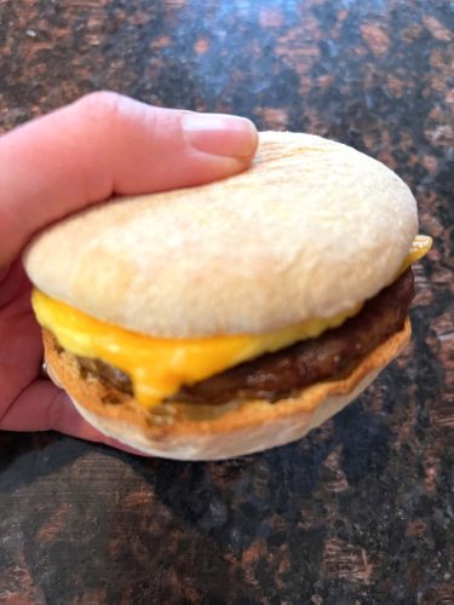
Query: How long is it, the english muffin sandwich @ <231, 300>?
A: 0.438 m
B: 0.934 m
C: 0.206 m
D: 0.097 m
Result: D
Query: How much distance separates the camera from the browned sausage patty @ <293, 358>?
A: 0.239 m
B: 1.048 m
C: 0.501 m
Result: A
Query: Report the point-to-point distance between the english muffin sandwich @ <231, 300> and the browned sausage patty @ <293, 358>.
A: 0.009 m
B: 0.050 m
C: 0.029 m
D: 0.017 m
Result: C
